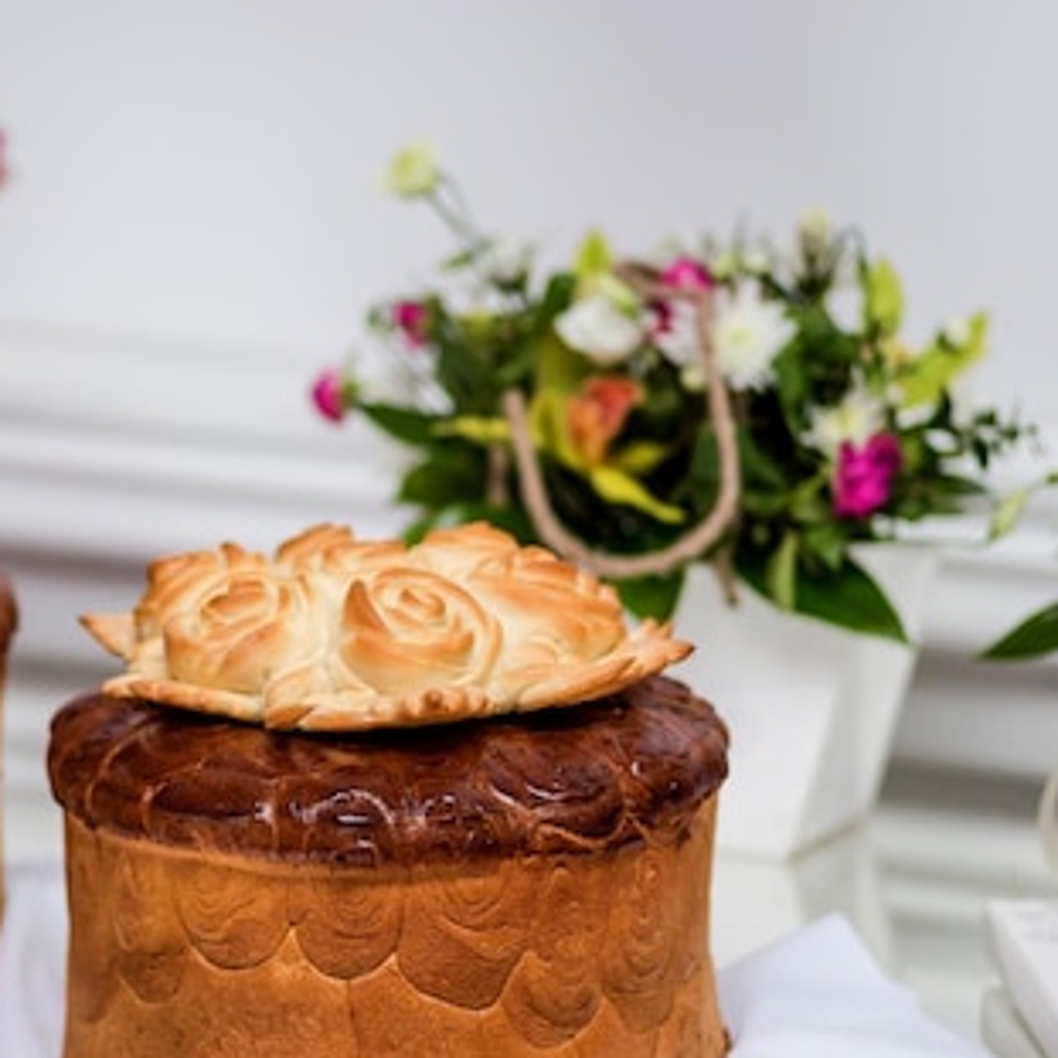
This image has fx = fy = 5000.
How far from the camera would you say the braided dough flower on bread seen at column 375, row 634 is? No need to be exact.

1.73 m

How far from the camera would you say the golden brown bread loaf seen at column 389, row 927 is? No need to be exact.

1.72 m

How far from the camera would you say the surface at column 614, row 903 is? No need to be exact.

1.73 m

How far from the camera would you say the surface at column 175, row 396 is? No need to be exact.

2.61 m

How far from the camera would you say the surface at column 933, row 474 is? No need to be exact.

2.08 m

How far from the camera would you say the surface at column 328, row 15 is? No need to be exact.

2.64 m

